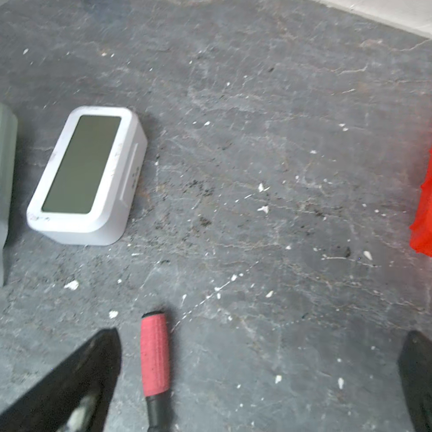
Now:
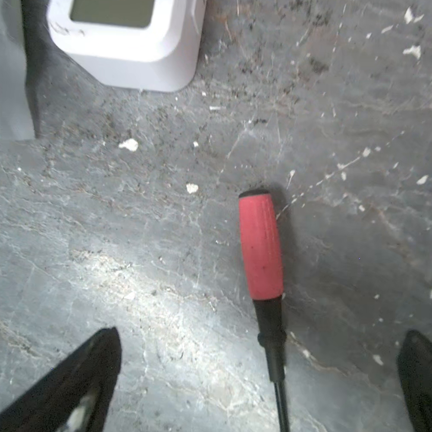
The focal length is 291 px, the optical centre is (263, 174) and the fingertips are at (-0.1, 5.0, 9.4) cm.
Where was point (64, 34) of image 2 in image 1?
[35, 220]
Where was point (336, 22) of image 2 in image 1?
[217, 193]
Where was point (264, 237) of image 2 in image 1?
[154, 346]
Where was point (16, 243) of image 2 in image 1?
out of view
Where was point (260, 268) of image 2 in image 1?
[149, 372]
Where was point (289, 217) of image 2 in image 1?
[180, 330]
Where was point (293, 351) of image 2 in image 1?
out of view
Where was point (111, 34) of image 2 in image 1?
[66, 218]
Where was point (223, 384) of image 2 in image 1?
out of view
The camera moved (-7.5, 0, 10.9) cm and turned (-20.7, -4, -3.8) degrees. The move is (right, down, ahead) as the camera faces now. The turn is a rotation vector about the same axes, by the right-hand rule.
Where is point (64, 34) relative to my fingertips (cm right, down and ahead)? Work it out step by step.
Match in image 1: (35, 220)
Lens distortion: small, but non-square pixels can throw off triangulation
Depth by eye ≈ 15.3 cm
Right of the camera ≈ -10.5 cm
Down from the camera ≈ -6.9 cm
Offset = (right, down, depth) − fingertips = (-10.5, -6.9, 15.3) − (-0.1, 5.0, 9.4) = (-10.4, -11.9, 5.9) cm
Between the fingers? no
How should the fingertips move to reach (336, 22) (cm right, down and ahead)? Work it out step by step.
Match in image 1: (217, 193)
Lens distortion: small
With the camera's turn undone = (217, 193) rotated by (20.7, 4, 3.8) degrees = (239, 83)
Disparity in x = 239 − 336 = -97 px
Pixels from centre = 239 − 263 = -24 px
Depth = (focal length × move right − pixels from centre × move ahead) ÷ disparity = (291 × (-7.5) − (-24) × 10.9) ÷ (-97) = (-2182.5 − (-261.6)) ÷ (-97) = -1920.9 ÷ (-97) = 19.8 cm
Right of the camera ≈ 4.9 cm
Down from the camera ≈ -9.7 cm
Offset = (right, down, depth) − fingertips = (4.9, -9.7, 19.8) − (-0.1, 5.0, 9.4) = (5.0, -14.7, 10.4) cm
Between the fingers? no
